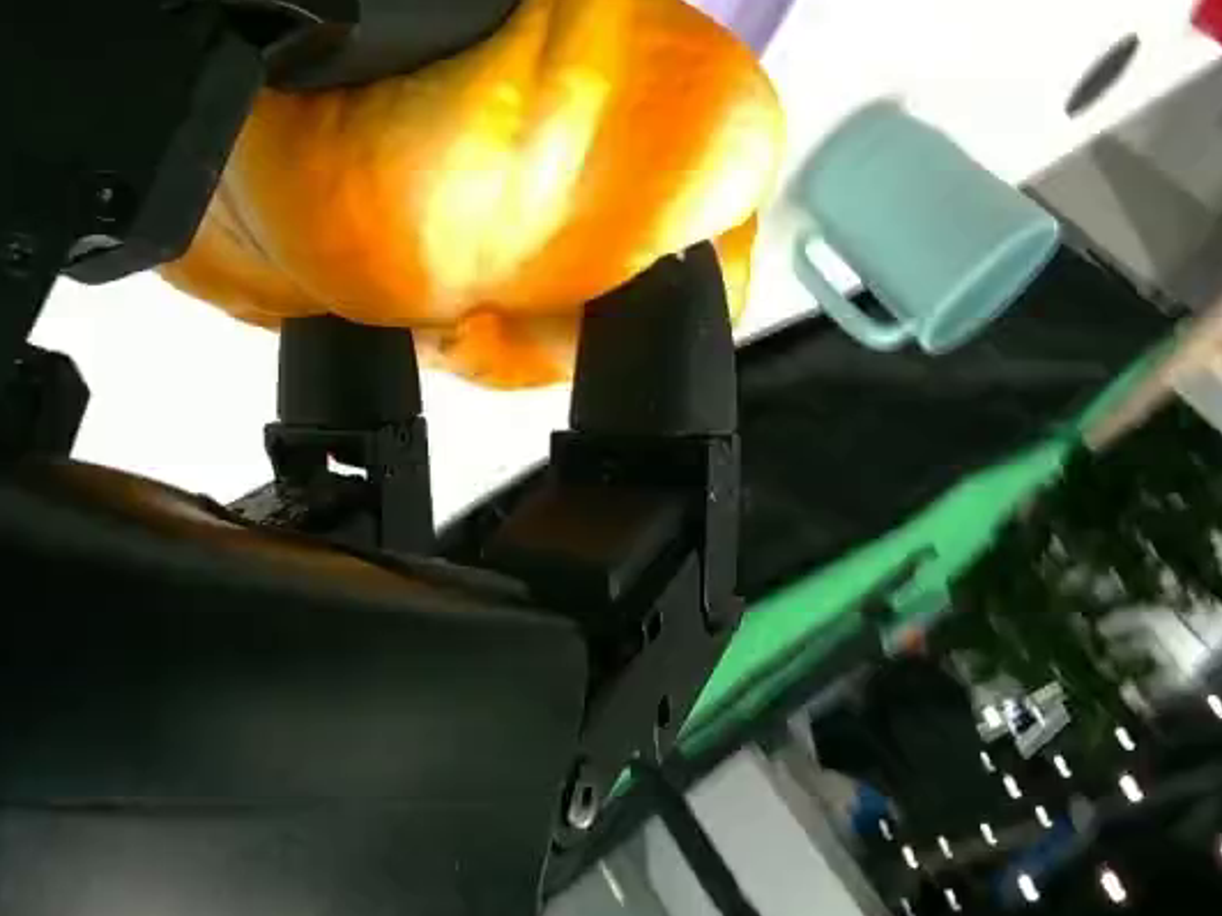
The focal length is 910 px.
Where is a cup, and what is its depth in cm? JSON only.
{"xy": [937, 235], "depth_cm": 38.8}
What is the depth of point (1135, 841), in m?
4.13
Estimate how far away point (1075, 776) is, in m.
4.27
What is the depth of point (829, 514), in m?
0.81
